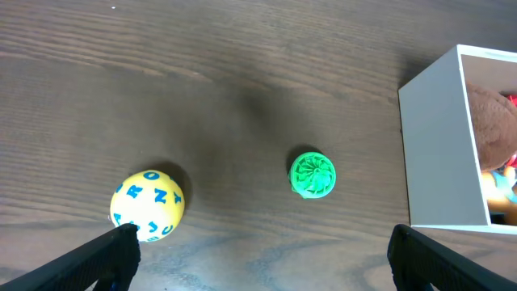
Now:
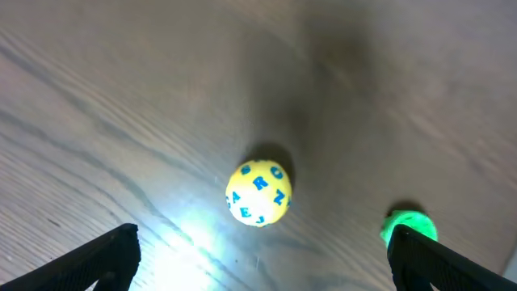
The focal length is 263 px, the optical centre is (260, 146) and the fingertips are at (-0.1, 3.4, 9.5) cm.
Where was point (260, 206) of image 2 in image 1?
[144, 214]
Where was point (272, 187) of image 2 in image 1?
[148, 189]
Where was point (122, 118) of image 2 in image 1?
out of view
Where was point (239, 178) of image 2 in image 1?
[114, 198]
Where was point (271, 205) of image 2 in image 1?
[156, 208]
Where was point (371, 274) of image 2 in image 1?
[304, 230]
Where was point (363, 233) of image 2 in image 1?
[277, 196]
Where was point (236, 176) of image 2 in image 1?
[113, 198]
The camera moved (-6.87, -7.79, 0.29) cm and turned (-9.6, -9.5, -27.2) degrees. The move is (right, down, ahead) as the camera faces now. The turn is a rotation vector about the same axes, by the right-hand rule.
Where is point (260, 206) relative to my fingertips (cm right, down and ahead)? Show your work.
Match in image 1: (144, 214)
Lens distortion: small
Without the rotation = (144, 214) rotated by (9.6, 9.5, 27.2) degrees = (186, 121)
Shift in y = 121 − 206 = -85 px
Pixels from centre = 121 − 146 = -25 px
Depth = (focal length × move down − pixels from centre × move ahead) / shift = (263 × (-7.79) − (-25) × 0.29) / (-85) = (-2048.77 − (-7.25)) / (-85) = -2041.52 / (-85) = 24.0 cm
Right of the camera = (x − centre x) × depth / focal length = (260 − 260) × 24.0 / 263 = 0.0 cm
Down from the camera = (y − centre y) × depth / focal length = (206 − 146) × 24.0 / 263 = 5.5 cm
From the fingertips = (right, down, depth) − fingertips = (0.0, 5.5, 24.0) − (-0.1, 3.4, 9.5) = (0.1, 2.1, 14.5) cm
Would the fingertips close on that exact spot? no
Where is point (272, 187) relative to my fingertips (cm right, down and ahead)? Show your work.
Match in image 1: (148, 189)
Lens distortion: small
Without the rotation = (148, 189) rotated by (9.6, 9.5, 27.2) degrees = (198, 102)
Shift in y = 102 − 187 = -85 px
Pixels from centre = 102 − 146 = -44 px
Depth = (focal length × move down − pixels from centre × move ahead) / shift = (263 × (-7.79) − (-44) × 0.29) / (-85) = (-2048.77 − (-12.76)) / (-85) = -2036.01 / (-85) = 24.0 cm
Right of the camera = (x − centre x) × depth / focal length = (272 − 260) × 24.0 / 263 = 1.1 cm
Down from the camera = (y − centre y) × depth / focal length = (187 − 146) × 24.0 / 263 = 3.7 cm
From the fingertips = (right, down, depth) − fingertips = (1.1, 3.7, 24.0) − (-0.1, 3.4, 9.5) = (1.2, 0.3, 14.5) cm
Would the fingertips close on that exact spot? no
